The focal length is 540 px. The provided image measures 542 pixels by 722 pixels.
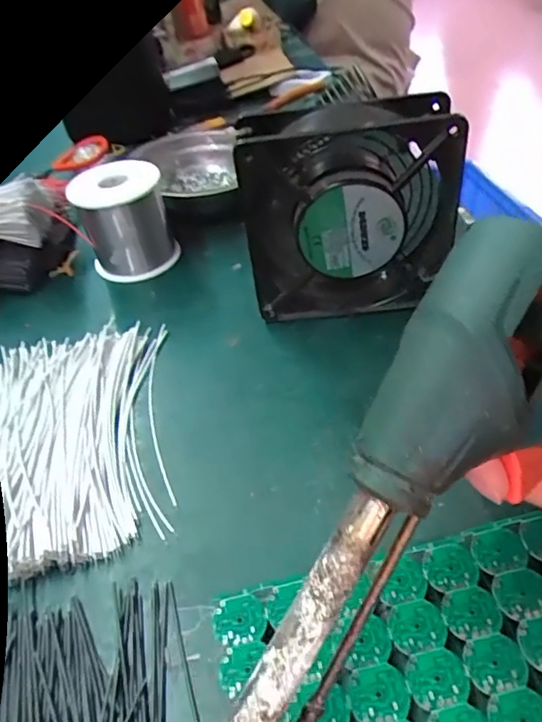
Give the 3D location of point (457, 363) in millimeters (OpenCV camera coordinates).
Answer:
(49, 1, 143)

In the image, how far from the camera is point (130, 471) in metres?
0.276

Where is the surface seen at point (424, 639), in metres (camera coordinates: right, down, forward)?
(0.057, 0.103, 0.201)

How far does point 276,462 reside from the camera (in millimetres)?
276

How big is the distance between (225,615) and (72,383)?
163 mm

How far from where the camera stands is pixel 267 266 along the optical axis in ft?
1.133

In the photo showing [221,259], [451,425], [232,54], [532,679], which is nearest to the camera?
[451,425]

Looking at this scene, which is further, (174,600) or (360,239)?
(360,239)

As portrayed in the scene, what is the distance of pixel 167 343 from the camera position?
0.350m

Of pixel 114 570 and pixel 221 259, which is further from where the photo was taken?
pixel 221 259

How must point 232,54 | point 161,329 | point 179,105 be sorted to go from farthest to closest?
point 232,54
point 179,105
point 161,329

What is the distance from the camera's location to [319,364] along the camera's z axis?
327mm

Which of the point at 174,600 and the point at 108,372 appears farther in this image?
the point at 108,372

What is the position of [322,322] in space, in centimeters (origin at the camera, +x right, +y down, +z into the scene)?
(3.3, -2.5, 35.3)

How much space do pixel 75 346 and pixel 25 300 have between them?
0.332 feet

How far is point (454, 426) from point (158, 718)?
154 mm

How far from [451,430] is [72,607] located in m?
0.179

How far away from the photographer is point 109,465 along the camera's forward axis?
27.6 cm

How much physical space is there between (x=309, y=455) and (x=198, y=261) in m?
0.205

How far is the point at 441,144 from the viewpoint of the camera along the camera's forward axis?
0.900 feet

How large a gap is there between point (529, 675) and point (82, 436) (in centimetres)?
22.3

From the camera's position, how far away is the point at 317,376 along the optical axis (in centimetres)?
32.0

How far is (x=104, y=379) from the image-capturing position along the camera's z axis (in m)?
0.320
